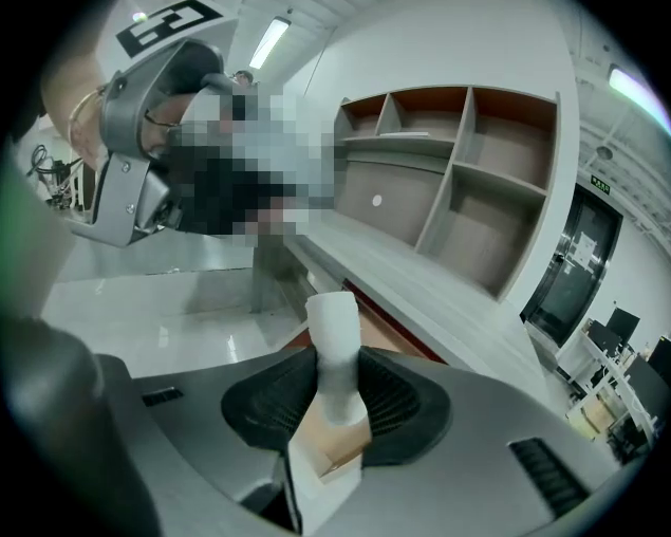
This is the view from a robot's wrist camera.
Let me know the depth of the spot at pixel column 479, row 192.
36 cm.
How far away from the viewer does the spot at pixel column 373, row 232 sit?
53 cm.
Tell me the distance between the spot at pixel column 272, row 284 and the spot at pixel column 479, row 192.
104 cm.
